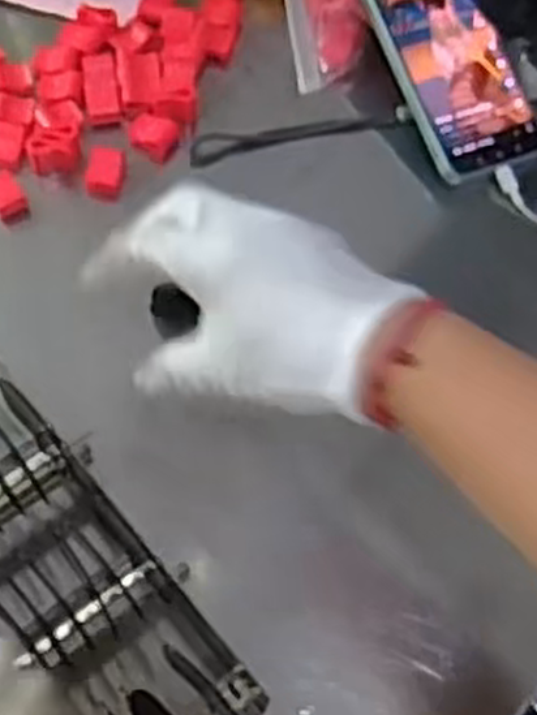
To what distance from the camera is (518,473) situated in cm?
38.3

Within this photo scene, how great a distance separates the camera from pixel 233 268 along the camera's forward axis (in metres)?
0.424

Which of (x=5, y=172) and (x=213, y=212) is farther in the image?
(x=5, y=172)

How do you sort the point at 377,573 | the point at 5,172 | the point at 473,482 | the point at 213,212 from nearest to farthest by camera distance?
the point at 473,482
the point at 213,212
the point at 5,172
the point at 377,573

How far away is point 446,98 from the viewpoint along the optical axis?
0.657m

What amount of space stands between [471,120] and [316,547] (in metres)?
0.302

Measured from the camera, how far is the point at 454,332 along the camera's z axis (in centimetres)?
39.6

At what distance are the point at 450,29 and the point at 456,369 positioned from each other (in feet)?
1.153

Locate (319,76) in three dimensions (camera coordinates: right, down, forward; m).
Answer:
(0.032, -0.178, 0.686)

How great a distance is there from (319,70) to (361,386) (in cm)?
34.0

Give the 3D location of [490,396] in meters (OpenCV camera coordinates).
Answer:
(0.080, 0.015, 0.384)

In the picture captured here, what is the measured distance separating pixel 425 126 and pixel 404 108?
0.025 m

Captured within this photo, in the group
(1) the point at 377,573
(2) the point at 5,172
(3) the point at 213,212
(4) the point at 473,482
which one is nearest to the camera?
(4) the point at 473,482

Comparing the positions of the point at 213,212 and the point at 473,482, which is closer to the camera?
the point at 473,482

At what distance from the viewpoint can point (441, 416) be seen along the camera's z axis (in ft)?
1.287

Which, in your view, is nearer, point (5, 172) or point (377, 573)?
point (5, 172)

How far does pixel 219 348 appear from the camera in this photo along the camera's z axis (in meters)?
0.437

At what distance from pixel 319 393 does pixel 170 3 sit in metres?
0.390

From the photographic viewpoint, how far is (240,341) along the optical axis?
1.401 ft

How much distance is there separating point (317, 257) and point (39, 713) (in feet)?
0.672

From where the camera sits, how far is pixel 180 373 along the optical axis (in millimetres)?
455

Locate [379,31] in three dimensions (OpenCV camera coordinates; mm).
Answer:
(67, -197, 659)

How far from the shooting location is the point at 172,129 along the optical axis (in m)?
0.651
